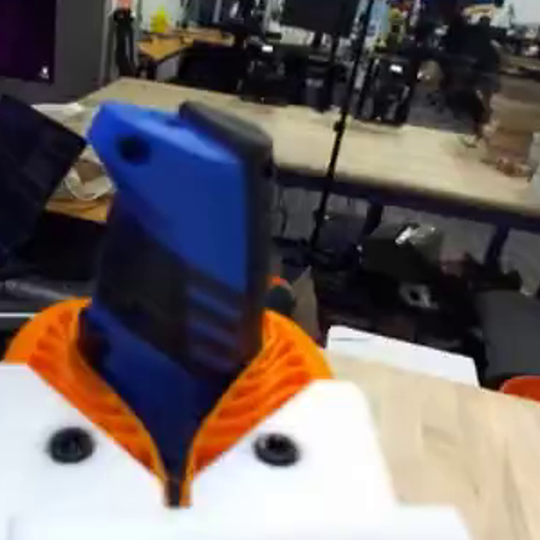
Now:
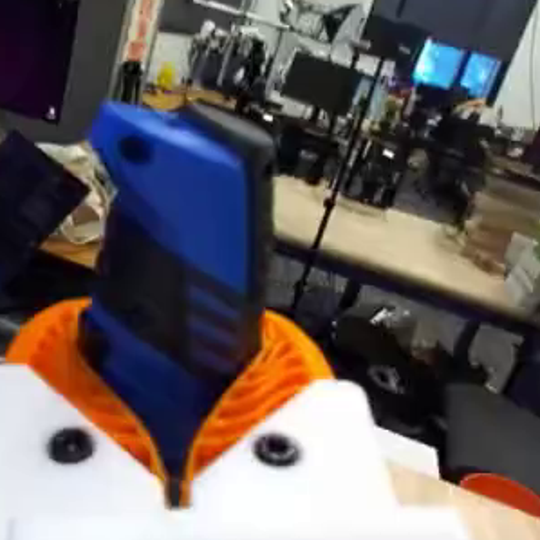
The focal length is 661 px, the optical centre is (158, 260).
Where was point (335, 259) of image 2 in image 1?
[352, 182]
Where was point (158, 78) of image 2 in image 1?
[151, 24]
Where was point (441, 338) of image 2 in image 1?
[470, 249]
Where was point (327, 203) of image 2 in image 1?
[337, 128]
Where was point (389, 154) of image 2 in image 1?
[397, 69]
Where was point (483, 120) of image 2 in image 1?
[493, 22]
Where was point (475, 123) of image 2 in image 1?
[486, 26]
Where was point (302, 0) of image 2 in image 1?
out of view
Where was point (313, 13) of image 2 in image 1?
out of view
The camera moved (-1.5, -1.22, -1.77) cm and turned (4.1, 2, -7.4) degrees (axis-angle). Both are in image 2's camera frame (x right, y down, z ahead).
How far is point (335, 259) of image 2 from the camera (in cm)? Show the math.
Match in image 1: (352, 182)
Lens distortion: small
Without the rotation = (352, 182) rotated by (-4.1, -2, 7.4) degrees = (332, 254)
Shift in y = 254 − 259 = -5 px, too small to triangulate
Depth by eye ≈ 210.9 cm
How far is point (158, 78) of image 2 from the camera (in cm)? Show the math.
Match in image 1: (151, 24)
Lens distortion: small
Without the rotation = (151, 24) rotated by (-4.1, -2, 7.4) degrees = (155, 75)
Shift in x = 155 − 158 = -3 px, too small to triangulate
Depth by eye ≈ 457.2 cm
